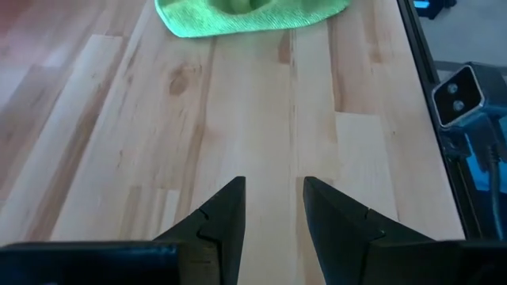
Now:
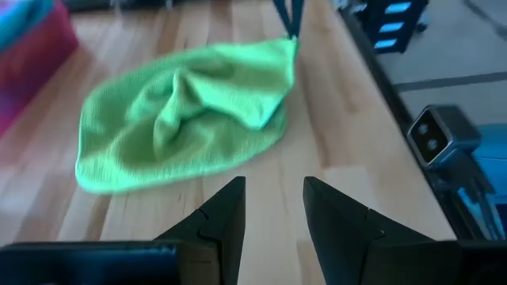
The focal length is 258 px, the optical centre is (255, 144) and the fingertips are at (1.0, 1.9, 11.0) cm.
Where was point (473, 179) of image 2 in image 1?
[490, 146]
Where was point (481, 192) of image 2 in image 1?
[495, 160]
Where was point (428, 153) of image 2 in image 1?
[449, 114]
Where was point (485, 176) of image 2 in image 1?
[505, 146]
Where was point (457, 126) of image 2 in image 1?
[493, 89]
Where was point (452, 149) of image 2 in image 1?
[479, 112]
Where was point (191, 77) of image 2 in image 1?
out of view
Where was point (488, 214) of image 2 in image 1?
[495, 183]
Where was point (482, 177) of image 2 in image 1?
[502, 146]
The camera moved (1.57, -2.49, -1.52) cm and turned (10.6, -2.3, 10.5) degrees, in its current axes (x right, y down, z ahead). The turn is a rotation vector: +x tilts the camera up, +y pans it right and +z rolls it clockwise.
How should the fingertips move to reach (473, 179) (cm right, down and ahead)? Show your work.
In image 1: (490, 146)
Lens distortion: small
Corrected for the turn = (490, 146) rotated by (-10.6, 2.3, -10.5) degrees = (511, 149)
Parallax in x = 511 - 473 = 38 px
Pixels from centre = 511 - 255 = 256 px
Depth = (focal length * move right - pixels from centre * move ahead) / parallax = (258 * 1.57 - 256 * (-1.52)) / 38 = (405.06 - (-389.12)) / 38 = 794.18 / 38 = 20.9 cm
Right of the camera ~ 18.0 cm
Down from the camera ~ 2.9 cm
From the fingertips = (right, down, depth) - fingertips = (18.0, 2.9, 20.9) - (1.0, 1.9, 11.0) = (17.0, 1.0, 9.9) cm
Would closing now pinch that exact spot? no
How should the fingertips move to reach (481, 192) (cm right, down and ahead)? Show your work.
In image 1: (495, 160)
Lens distortion: small
Corrected for the turn = (495, 160) rotated by (-10.6, 2.3, -10.5) degrees = (522, 162)
Parallax in x = 522 - 481 = 41 px
Pixels from centre = 522 - 255 = 267 px
Depth = (focal length * move right - pixels from centre * move ahead) / parallax = (258 * 1.57 - 267 * (-1.52)) / 41 = (405.06 - (-405.84)) / 41 = 810.9 / 41 = 19.8 cm
Right of the camera ~ 17.6 cm
Down from the camera ~ 3.8 cm
From the fingertips = (right, down, depth) - fingertips = (17.6, 3.8, 19.8) - (1.0, 1.9, 11.0) = (16.6, 1.9, 8.8) cm
Would closing now pinch that exact spot? no
